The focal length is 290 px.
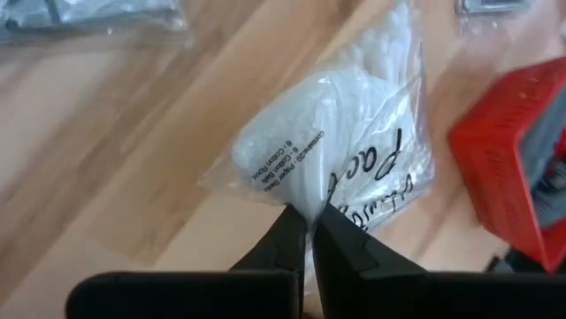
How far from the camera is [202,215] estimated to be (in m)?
0.158

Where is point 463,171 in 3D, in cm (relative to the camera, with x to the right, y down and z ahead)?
(15.7, 0.8, 24.9)

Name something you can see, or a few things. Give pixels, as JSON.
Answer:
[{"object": "white sachet", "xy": [340, 151]}]

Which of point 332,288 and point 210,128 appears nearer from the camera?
point 332,288

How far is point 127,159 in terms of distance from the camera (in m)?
0.136

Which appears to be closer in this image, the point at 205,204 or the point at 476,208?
the point at 205,204

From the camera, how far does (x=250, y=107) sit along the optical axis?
0.158 meters

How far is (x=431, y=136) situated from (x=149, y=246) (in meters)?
0.213

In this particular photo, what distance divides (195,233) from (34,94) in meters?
0.095

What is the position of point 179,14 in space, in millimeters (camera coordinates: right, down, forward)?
(-49, -69, 133)

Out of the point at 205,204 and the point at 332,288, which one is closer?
the point at 332,288

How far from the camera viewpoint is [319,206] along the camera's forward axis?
9.5cm

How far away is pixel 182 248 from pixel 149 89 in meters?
0.085

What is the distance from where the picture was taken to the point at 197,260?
0.532 ft

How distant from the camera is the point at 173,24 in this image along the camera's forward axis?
133 millimetres

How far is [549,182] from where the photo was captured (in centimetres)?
23.7

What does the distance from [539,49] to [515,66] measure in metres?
0.041

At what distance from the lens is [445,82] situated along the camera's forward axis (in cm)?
22.4
